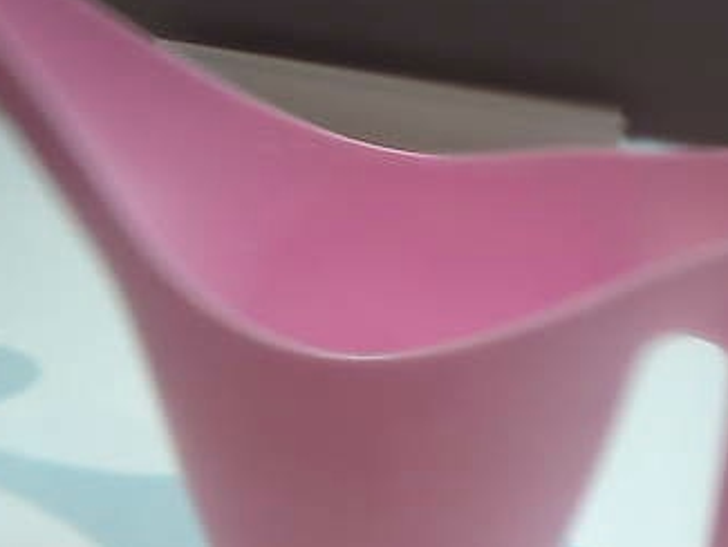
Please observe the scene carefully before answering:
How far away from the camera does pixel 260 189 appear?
0.331 meters

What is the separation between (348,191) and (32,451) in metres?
0.235

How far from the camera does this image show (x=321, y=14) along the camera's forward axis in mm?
792

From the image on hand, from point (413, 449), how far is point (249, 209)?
0.109 meters

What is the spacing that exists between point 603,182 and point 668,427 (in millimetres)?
246

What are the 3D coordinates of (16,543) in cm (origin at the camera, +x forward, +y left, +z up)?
(43.4, 14.7, -11.5)

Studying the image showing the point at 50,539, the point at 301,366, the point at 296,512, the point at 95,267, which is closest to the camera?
the point at 301,366

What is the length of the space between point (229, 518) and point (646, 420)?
0.937ft

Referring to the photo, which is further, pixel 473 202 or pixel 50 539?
pixel 50 539

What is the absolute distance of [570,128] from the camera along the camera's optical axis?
28.89 inches

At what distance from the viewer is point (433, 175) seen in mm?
339

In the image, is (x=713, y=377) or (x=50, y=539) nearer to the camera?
(x=50, y=539)

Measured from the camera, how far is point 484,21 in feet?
2.462

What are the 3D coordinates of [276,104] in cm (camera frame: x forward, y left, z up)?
(81.0, 6.8, 13.1)

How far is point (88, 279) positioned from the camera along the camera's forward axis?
61.8 centimetres

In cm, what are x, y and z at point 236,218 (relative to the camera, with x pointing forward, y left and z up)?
(32.6, 4.0, 1.7)

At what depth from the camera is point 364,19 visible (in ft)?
2.565

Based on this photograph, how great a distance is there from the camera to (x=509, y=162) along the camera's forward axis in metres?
0.329

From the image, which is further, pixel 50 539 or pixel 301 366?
pixel 50 539

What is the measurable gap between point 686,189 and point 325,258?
0.394ft

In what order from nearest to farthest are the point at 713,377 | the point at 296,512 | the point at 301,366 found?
the point at 301,366
the point at 296,512
the point at 713,377

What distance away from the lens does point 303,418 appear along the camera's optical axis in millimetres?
255

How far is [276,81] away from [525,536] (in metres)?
0.566
